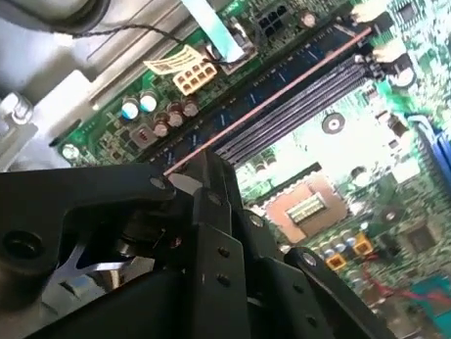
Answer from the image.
Q1. Is a finger opening of 58 millimeters wide enough for the square processor socket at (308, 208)?
A) Yes B) No
A1. A

Q2. Should the motherboard at (360, 116) be slid right or left to be centred horizontally, assuming the camera doesn't move?
A) right B) left
A2. B

Q3. Does the motherboard at (360, 116) need to move down or up in the image so that it reaches the square processor socket?
A) down B) up
A3. A

Q4. Please say which way the square processor socket must be moved horizontally for it to be centred in this photo.
A) left B) right
A4. A

